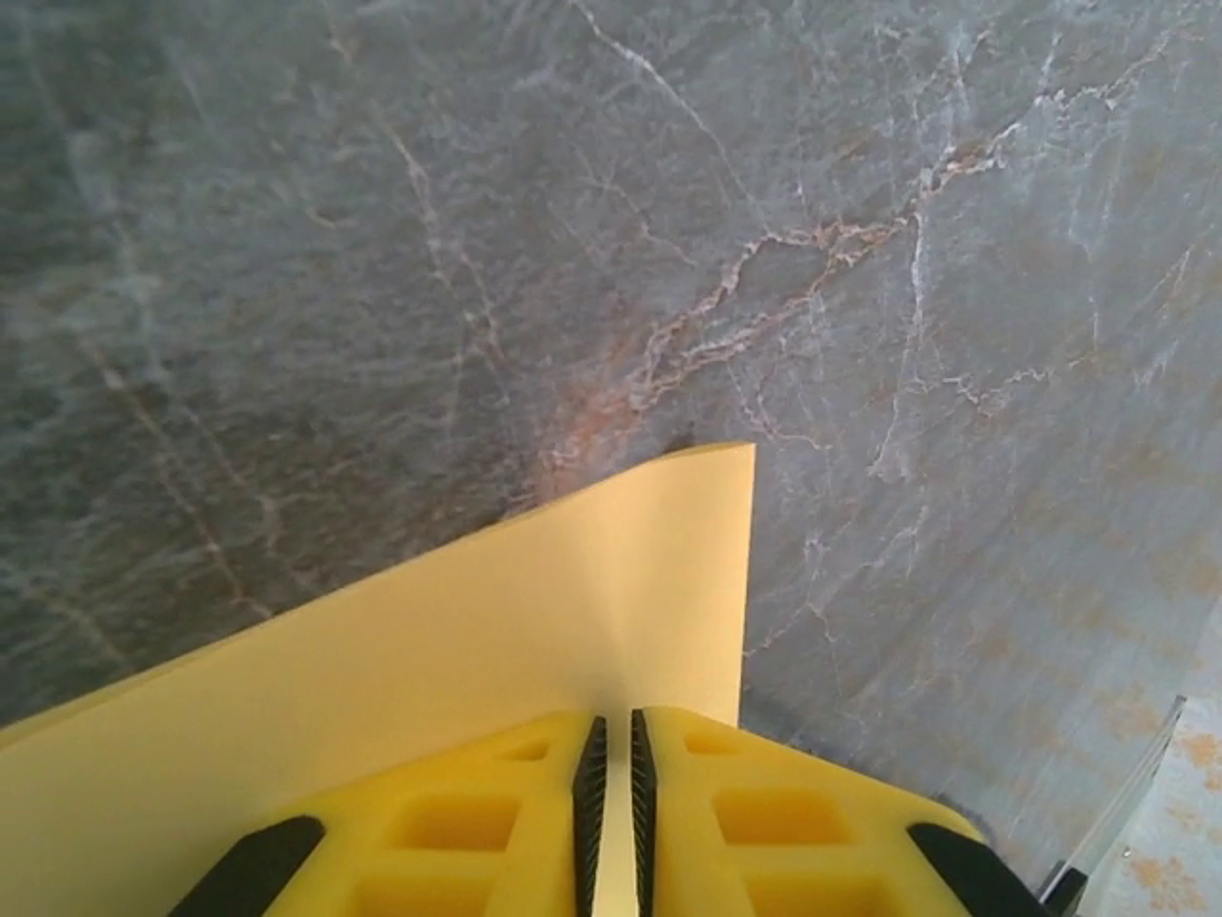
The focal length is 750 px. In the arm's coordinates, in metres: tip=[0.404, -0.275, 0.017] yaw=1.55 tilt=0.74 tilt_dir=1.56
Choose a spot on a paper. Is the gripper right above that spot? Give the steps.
Paper: pixel (600, 600)
Going straight down, the gripper lands at: (611, 738)
Error right in the image ~ 0.000 m
Error up in the image ~ 0.021 m
Image right, in the arm's axes = (cos(yaw), sin(yaw)) = (cos(1.55), sin(1.55)) = (0.021, 1.000)
Image up, in the arm's axes = (-sin(yaw), cos(yaw)) = (-1.000, 0.021)
Move = error right * image right + error up * image up = 0.000 * (0.021, 1.000) + 0.021 * (-1.000, 0.021) = (-0.021, 0.000) m
New position = tip + move = (0.404, -0.275) + (-0.021, 0.000) = (0.383, -0.275) m
Length of the move = sqrt((-0.021)**2 + 0.000**2) = 0.021 m
Lined up (within 0.02 m)? 0.021 >= 0.02, so no
